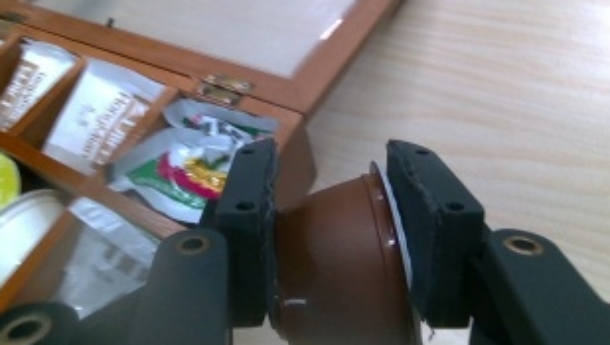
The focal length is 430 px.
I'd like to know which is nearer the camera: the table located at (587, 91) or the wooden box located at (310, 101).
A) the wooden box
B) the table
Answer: A) the wooden box
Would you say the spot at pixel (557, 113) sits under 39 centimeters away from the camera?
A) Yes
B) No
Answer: A) Yes
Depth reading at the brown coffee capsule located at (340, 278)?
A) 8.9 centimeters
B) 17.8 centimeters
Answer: A) 8.9 centimeters
